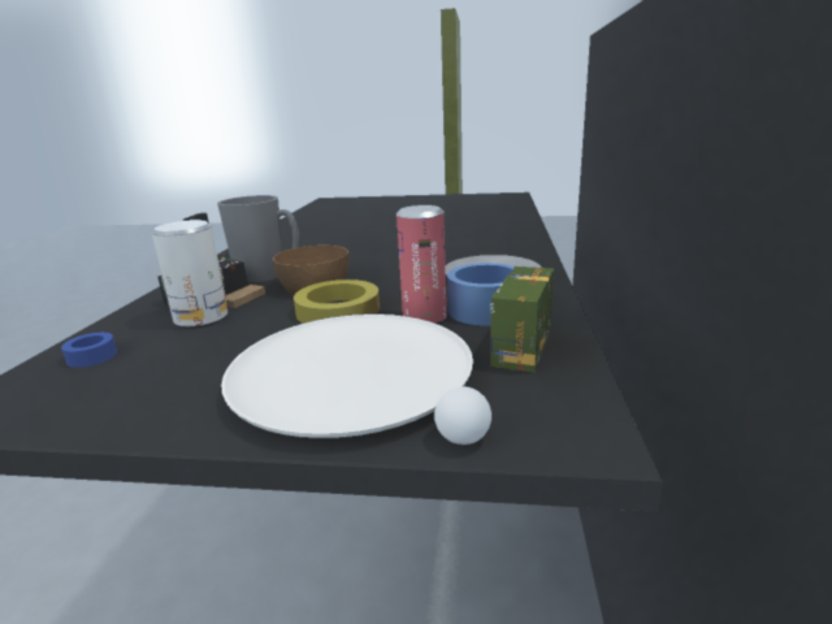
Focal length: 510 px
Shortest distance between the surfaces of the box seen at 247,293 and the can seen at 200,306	1 centimetre
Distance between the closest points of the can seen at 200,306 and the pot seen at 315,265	8 centimetres
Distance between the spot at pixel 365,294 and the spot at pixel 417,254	11 centimetres
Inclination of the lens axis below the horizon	22 deg
